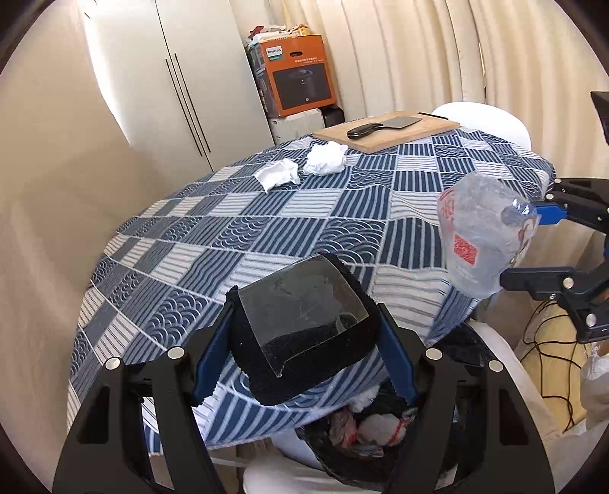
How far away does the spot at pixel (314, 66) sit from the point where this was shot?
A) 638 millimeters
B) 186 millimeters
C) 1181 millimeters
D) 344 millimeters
C
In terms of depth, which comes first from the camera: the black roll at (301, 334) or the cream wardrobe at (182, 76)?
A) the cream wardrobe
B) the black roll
B
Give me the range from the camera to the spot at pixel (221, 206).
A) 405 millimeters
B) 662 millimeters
A
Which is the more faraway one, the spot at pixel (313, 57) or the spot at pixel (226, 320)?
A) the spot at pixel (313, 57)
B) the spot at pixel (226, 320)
A
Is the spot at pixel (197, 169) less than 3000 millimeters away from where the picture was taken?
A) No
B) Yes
B
